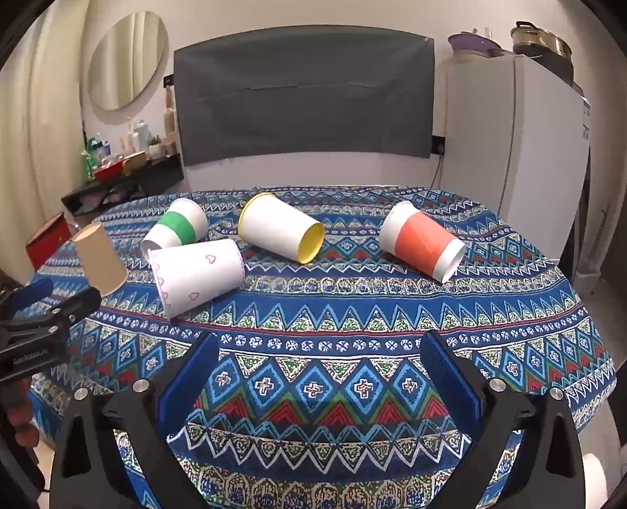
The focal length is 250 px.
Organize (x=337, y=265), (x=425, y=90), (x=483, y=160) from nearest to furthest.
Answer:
(x=337, y=265), (x=483, y=160), (x=425, y=90)

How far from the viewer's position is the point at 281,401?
6.08 inches

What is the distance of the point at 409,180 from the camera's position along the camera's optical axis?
1063mm

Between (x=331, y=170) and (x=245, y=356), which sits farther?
(x=331, y=170)

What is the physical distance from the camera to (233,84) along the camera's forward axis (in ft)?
2.75

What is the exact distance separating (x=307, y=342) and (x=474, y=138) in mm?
957

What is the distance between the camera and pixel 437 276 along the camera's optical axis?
0.25 metres

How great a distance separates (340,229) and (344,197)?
15.7 cm

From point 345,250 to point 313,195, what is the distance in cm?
23.6

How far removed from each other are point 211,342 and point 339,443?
106 millimetres

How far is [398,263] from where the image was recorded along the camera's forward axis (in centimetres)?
30.2

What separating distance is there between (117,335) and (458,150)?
1.18m

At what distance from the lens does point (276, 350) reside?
195 millimetres

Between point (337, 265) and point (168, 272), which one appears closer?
point (168, 272)

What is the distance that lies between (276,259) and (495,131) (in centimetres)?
81.9

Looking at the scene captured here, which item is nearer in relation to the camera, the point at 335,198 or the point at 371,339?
the point at 371,339

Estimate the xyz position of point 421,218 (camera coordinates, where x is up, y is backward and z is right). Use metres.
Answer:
(0.042, -0.263, 0.124)

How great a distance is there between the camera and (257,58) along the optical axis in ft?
2.57

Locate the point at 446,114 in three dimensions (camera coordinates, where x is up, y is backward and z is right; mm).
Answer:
(648, -880, 604)

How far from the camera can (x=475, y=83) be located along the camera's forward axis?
0.62 meters

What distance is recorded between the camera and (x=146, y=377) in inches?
6.24

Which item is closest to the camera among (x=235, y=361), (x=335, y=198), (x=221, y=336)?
(x=235, y=361)

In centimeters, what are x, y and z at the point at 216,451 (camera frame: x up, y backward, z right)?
(-12.9, -11.6, -6.5)
